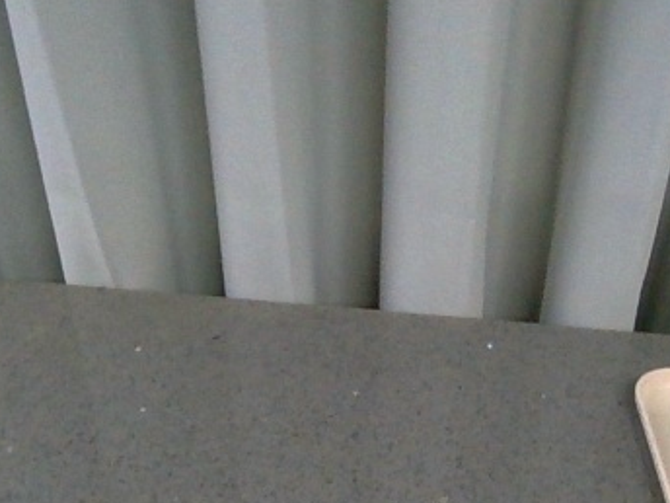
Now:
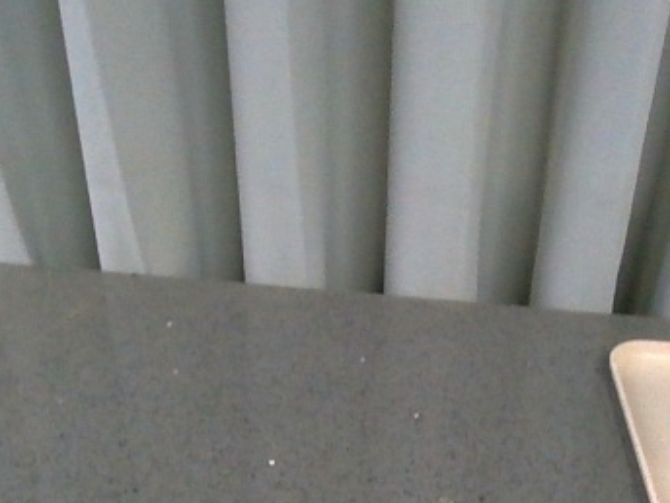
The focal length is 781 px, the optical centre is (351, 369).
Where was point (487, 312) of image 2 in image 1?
[495, 331]
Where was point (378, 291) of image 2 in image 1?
[372, 307]
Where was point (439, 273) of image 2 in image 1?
[440, 287]
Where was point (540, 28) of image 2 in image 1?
[557, 11]
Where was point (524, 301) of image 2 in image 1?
[535, 317]
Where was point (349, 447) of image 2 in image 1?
out of view
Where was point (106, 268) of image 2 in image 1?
[70, 281]
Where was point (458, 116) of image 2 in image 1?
[462, 113]
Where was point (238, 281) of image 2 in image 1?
[217, 296]
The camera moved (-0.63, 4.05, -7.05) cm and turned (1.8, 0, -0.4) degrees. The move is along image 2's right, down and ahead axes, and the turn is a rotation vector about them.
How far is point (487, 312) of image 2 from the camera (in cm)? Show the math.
Match in image 1: (495, 331)
Lens distortion: small
Without the rotation = (495, 331) rotated by (-1.8, 0, 0.4) degrees = (495, 357)
Parallax in y = 357 − 312 = 45 px
Pixels from centre = 357 − 369 = -12 px
Depth = (focal length × move down − pixels from centre × move ahead) ÷ parallax = (781 × 4.05 − (-12) × (-7.05)) ÷ 45 = (3163.05 − 84.6) ÷ 45 = 3078.45 ÷ 45 = 68.4 cm
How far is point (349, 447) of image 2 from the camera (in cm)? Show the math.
Match in image 1: out of view, so can't triangulate
Depth ≈ 50.8 cm
